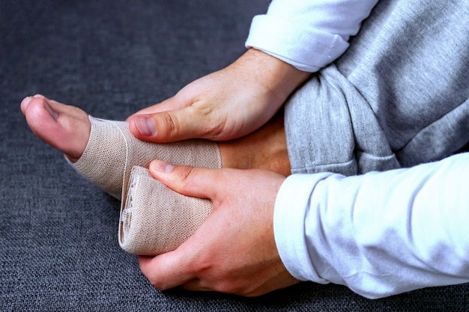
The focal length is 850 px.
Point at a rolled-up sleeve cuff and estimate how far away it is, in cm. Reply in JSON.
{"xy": [295, 225], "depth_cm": 72.3}
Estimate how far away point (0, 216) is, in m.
0.85
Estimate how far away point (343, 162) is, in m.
0.84
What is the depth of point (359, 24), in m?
0.87
